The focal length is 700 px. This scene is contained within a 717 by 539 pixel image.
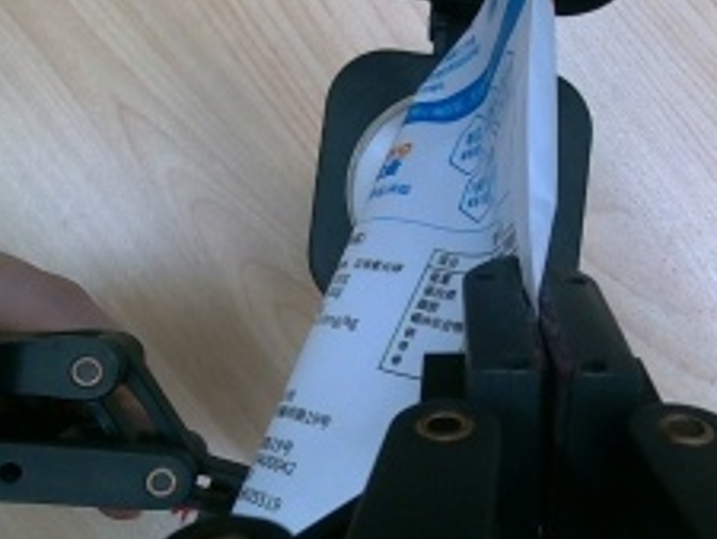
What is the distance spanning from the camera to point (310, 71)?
0.909ft

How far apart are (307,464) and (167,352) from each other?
6.89 inches

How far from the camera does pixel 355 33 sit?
27.6 cm

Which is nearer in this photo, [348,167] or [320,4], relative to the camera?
[348,167]

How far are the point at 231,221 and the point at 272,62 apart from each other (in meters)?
0.06

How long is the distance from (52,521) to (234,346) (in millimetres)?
93

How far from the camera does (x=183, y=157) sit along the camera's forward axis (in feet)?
0.92

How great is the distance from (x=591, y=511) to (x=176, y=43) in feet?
0.83

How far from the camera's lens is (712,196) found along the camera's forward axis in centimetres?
26.0

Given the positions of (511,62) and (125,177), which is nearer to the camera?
(511,62)

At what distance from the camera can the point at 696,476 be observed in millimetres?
61

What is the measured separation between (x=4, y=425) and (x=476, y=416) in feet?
0.31

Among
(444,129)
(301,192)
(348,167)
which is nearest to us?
(444,129)

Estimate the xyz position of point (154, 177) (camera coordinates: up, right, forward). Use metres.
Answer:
(0.035, -0.076, 0.280)

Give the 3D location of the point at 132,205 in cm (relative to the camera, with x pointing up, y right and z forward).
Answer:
(2.4, -8.4, 28.0)

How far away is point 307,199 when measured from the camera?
27.4 centimetres

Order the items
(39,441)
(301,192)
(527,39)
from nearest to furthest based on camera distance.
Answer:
1. (527,39)
2. (39,441)
3. (301,192)

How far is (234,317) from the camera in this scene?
0.898ft

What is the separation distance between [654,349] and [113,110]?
0.750 ft

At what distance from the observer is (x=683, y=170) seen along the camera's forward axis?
26.2 centimetres

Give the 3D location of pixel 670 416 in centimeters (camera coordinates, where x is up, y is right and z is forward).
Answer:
(-1.6, 3.4, 7.1)

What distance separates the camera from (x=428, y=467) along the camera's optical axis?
0.07 m

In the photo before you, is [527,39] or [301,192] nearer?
[527,39]
